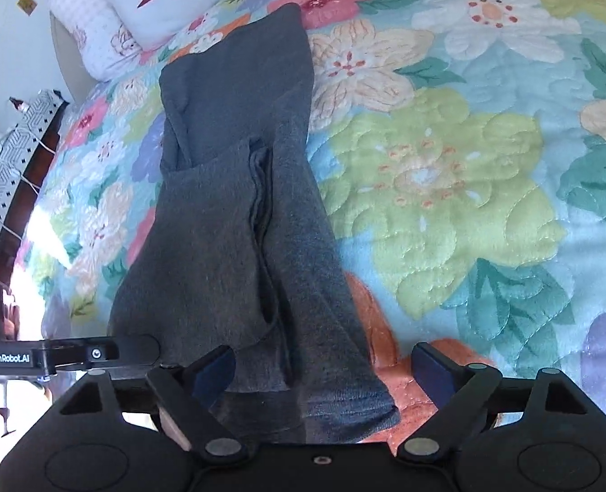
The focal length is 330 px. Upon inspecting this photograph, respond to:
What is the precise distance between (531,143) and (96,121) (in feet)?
2.480

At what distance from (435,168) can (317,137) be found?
91 millimetres

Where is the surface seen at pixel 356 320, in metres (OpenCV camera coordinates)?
(0.025, 0.034, 0.152)

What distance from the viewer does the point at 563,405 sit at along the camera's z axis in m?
0.059

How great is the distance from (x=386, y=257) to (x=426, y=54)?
18.1 cm

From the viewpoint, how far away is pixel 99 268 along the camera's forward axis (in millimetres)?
334

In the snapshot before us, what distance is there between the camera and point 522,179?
0.149 meters

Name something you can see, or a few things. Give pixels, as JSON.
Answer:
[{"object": "patterned box", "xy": [5, 164]}]

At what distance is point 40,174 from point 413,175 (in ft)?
4.628

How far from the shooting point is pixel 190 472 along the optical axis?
47 millimetres

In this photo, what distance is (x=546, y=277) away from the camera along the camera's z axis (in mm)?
127

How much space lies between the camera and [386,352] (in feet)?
0.487

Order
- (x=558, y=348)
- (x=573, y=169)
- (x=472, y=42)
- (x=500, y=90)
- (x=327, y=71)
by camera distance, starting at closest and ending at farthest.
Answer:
1. (x=558, y=348)
2. (x=573, y=169)
3. (x=500, y=90)
4. (x=472, y=42)
5. (x=327, y=71)

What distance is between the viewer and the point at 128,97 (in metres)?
0.542

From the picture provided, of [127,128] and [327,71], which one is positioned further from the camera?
[127,128]

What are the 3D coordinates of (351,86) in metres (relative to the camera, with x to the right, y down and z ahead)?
(0.037, -0.130, 0.248)

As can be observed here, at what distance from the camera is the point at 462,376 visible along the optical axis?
0.287ft

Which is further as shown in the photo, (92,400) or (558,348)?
(558,348)
